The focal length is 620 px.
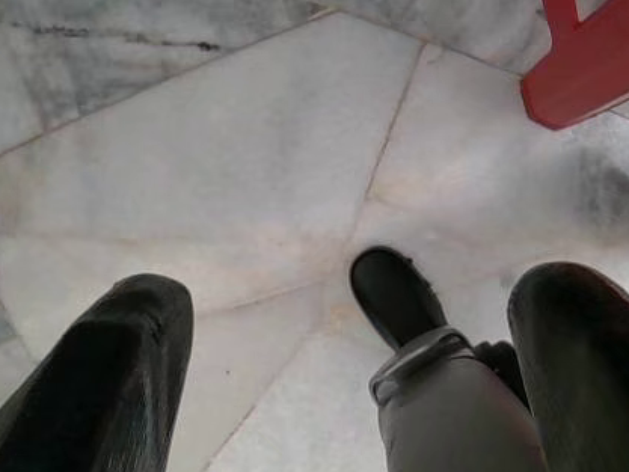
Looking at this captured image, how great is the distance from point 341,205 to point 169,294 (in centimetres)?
56.2

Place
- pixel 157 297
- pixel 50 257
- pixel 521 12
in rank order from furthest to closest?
pixel 50 257 > pixel 521 12 > pixel 157 297

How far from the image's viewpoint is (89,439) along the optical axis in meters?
0.059

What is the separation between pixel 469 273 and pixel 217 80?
334mm

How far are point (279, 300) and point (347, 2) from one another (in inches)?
12.51

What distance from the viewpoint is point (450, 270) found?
648 millimetres

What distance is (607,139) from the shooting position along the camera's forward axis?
0.623m

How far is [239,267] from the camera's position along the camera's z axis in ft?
2.188

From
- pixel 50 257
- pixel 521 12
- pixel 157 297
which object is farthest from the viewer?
pixel 50 257

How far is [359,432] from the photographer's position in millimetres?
674

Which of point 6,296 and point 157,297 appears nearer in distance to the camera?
point 157,297

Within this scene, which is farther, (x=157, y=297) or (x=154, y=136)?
(x=154, y=136)

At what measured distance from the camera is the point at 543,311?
0.303ft

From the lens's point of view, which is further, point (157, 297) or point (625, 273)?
point (625, 273)

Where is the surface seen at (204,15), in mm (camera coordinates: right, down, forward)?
(-114, -228, 644)

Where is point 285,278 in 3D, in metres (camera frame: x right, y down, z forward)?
(-0.030, 0.046, 0.663)

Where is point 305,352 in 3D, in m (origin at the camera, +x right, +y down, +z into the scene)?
(-0.009, 0.128, 0.669)

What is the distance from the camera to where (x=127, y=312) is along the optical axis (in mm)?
79

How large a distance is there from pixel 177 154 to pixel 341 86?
0.619 ft

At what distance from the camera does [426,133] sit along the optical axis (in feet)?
2.089

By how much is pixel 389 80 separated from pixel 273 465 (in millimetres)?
440

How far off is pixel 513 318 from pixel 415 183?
1.789ft

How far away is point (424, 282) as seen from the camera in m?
0.638
